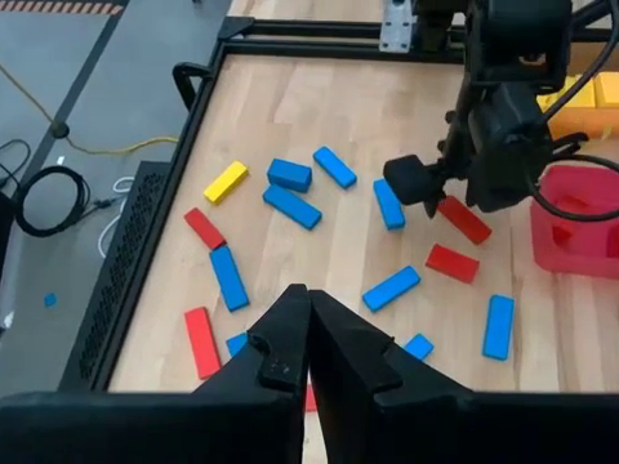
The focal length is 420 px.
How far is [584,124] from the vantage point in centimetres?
62.6

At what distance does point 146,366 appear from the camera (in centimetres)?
52.5

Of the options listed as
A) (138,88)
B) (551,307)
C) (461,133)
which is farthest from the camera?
(138,88)

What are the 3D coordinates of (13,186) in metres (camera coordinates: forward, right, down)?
(1.705, -1.289, -0.200)

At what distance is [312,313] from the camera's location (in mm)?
91

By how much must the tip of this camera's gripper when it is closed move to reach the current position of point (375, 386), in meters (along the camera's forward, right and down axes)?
(-0.048, 0.009, 0.002)

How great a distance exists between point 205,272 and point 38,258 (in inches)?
52.34

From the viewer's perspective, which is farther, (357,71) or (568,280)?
(357,71)

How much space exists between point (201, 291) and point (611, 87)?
66.3 centimetres

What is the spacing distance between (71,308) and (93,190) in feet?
1.668

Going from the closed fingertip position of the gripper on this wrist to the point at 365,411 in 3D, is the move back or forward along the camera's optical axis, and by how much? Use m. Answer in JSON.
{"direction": "back", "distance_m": 0.044}

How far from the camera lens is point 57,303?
4.768ft

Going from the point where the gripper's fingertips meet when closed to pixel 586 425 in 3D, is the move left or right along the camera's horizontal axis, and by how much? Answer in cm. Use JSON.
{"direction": "right", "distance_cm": 2.3}

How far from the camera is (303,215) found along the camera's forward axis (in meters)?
0.600

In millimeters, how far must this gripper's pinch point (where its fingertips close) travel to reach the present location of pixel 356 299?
454

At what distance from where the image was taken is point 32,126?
1.854 metres

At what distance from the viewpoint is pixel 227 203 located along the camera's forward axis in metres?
0.632

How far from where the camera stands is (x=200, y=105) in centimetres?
70.9

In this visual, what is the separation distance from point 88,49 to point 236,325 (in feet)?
6.983

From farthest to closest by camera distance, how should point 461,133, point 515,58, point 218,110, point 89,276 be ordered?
point 89,276 > point 218,110 > point 461,133 > point 515,58

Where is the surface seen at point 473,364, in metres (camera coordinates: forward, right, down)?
(0.511, 0.194, 0.158)

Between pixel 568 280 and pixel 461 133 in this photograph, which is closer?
pixel 461 133

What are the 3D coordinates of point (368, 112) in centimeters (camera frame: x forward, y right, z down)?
(69.7, 9.4, -19.5)

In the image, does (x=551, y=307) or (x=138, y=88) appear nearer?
(x=551, y=307)

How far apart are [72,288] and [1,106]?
1.141 m

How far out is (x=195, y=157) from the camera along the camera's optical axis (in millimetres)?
673

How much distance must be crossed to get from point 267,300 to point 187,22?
6.577 feet
